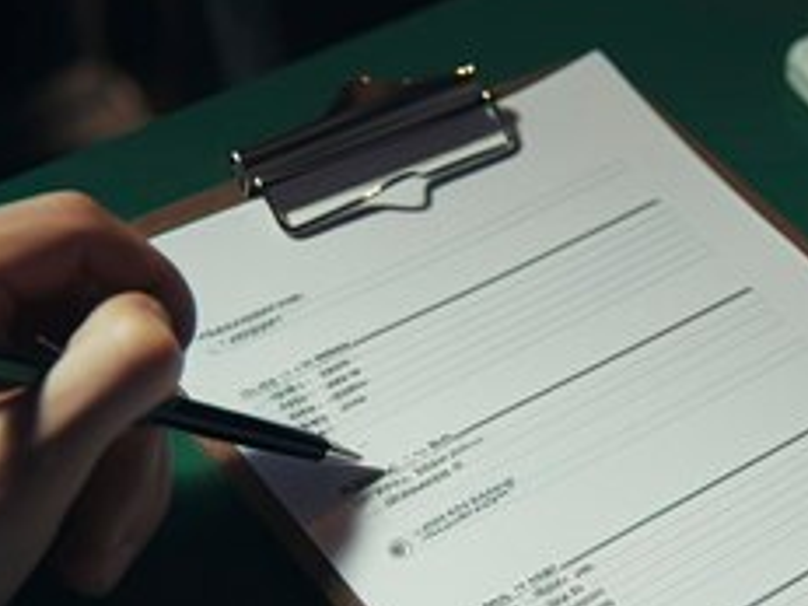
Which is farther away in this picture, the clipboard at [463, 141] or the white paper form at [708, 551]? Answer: the clipboard
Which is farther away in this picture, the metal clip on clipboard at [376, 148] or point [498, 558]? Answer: the metal clip on clipboard at [376, 148]
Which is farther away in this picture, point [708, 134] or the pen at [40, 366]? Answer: point [708, 134]
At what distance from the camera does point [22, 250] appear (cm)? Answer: 53.7 cm
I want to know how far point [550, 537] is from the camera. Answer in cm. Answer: 56.0 cm
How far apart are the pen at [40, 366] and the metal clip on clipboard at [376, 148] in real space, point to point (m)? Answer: 0.152 m
